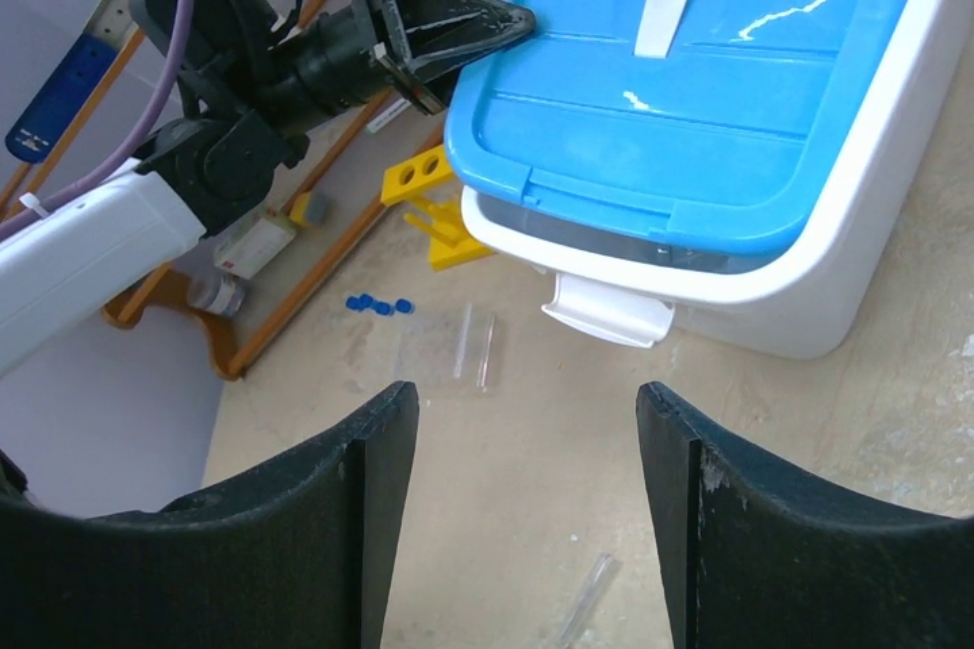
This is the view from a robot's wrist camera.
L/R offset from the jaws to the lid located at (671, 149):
Right 7.5 centimeters.
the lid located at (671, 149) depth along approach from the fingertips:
18.7 centimeters.
